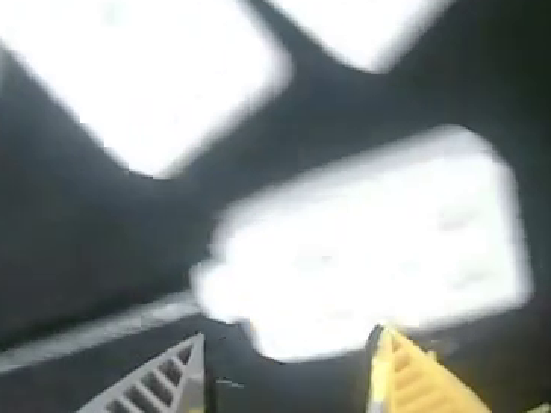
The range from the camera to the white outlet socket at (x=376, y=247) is 14cm.
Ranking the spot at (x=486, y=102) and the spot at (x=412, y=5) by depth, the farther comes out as the spot at (x=486, y=102).
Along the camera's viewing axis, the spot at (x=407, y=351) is 12cm out.
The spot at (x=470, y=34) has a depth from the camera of 13cm.
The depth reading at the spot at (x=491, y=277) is 14cm.
